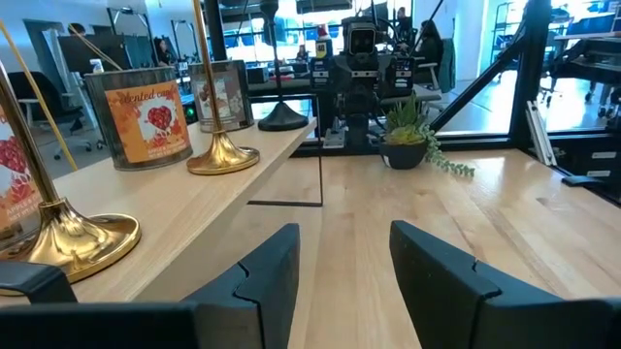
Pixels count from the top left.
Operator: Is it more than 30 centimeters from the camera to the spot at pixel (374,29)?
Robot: yes
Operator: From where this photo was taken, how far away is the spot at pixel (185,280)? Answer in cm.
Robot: approximately 16.4 centimeters
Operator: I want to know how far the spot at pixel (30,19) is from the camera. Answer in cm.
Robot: approximately 423.7 centimeters
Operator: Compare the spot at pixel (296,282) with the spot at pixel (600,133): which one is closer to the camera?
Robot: the spot at pixel (296,282)
